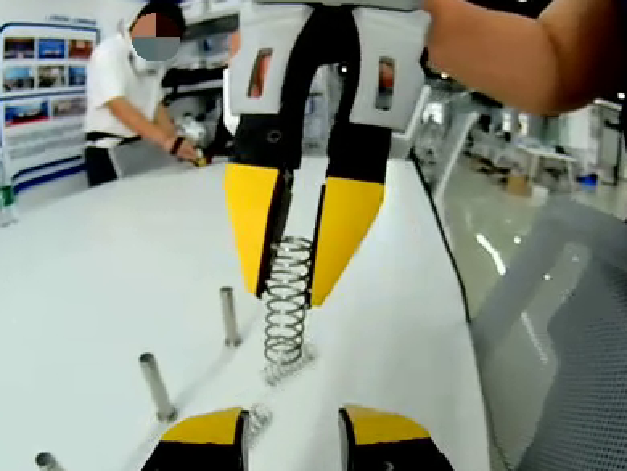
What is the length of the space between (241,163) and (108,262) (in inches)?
17.54

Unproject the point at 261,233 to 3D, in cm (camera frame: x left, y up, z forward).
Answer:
(1.8, 0.1, 11.7)

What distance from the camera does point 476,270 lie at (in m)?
2.10

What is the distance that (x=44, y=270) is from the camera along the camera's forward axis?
0.42 meters

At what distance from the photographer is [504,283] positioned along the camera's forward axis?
0.30m

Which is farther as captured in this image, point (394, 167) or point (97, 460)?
point (394, 167)

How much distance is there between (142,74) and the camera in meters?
1.25

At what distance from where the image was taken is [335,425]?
0.21 m

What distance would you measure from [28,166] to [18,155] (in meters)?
0.11

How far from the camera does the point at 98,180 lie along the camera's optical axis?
1329 mm

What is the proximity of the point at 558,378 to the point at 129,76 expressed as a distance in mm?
1581

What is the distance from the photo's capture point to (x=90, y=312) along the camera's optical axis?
12.71 inches

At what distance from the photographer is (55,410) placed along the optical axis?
18.5 cm

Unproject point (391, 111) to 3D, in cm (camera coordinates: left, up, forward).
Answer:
(-2.9, 4.5, 11.6)

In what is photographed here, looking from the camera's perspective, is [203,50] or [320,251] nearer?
[320,251]

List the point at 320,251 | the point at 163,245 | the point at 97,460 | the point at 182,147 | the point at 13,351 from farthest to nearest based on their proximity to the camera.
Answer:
the point at 182,147
the point at 163,245
the point at 13,351
the point at 97,460
the point at 320,251

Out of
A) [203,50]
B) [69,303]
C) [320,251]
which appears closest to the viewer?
[320,251]

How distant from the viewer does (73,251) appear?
491mm

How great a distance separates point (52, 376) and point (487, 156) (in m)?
6.43

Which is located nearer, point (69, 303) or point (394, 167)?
point (69, 303)

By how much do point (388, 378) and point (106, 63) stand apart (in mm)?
1464

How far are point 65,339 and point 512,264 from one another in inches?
18.17

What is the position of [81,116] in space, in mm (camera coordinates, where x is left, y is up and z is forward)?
(1642, 883, 1931)
